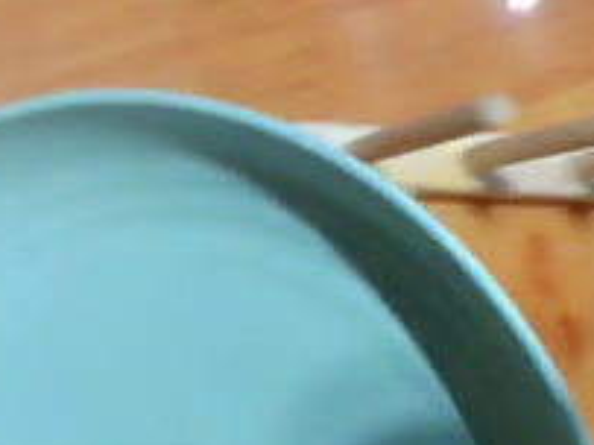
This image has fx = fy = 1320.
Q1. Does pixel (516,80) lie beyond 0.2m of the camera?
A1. yes

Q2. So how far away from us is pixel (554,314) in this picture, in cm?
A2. about 46cm

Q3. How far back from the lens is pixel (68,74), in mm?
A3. about 409mm

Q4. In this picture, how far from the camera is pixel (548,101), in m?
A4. about 0.47m

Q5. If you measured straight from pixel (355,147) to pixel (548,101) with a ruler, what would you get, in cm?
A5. about 10cm

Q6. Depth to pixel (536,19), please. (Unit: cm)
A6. about 47cm

